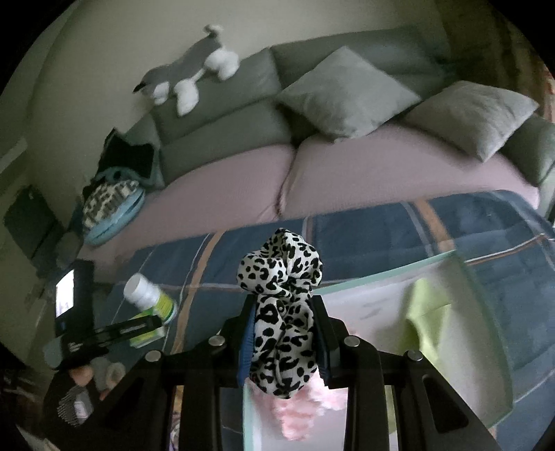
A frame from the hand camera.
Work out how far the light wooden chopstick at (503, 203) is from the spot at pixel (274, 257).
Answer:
I can't find the light wooden chopstick in this picture.
Give the pixel coordinates of a crinkled leopard-print scrunchie.
Answer:
(281, 298)
Is there a lime-green cloth in view?
Answer:
Yes.
